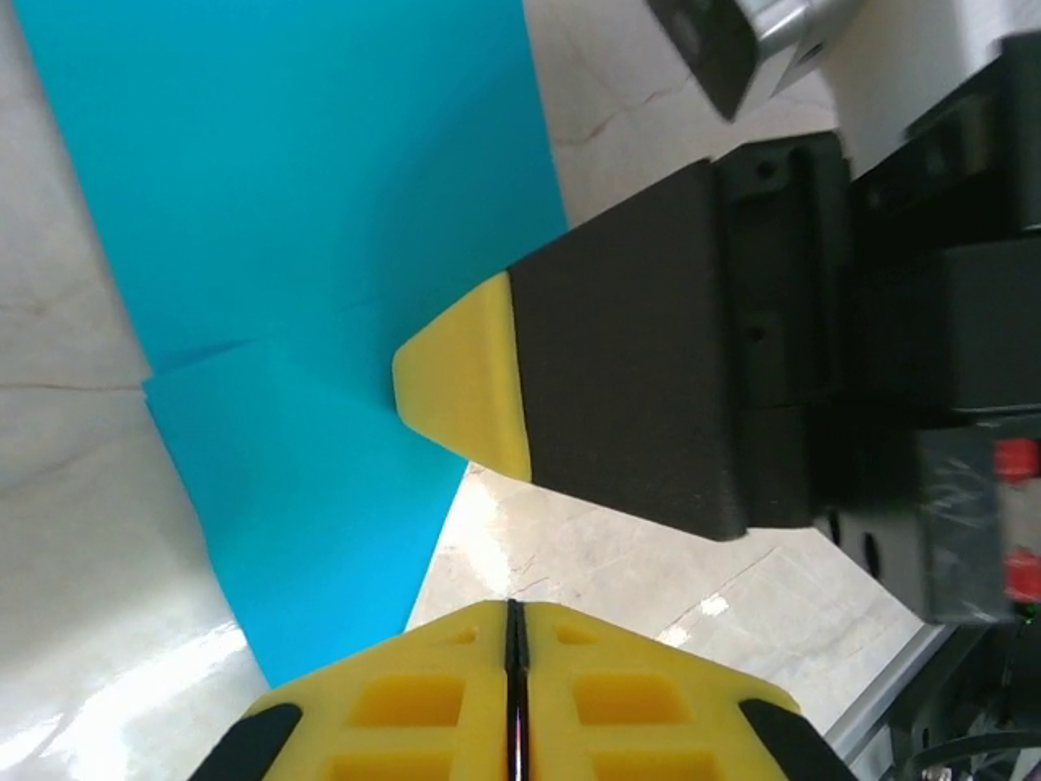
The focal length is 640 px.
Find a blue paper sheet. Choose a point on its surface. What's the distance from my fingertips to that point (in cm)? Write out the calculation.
Where the fingertips would meet: at (516, 634), depth ≈ 9.3 cm
Blue paper sheet: at (304, 171), depth ≈ 12.2 cm
Forward = object depth − fingertip depth = 12.2 − 9.3 = 2.9 cm
Right of the fingertips ≈ -4.0 cm
Down from the fingertips ≈ -7.7 cm
Straight-line distance = √(forward² + right² + down²) = √(2.9² + (-4.0)² + (-7.7)²) = 9.1 cm
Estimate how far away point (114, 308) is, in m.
0.11
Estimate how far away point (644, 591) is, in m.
0.19
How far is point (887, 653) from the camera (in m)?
0.28
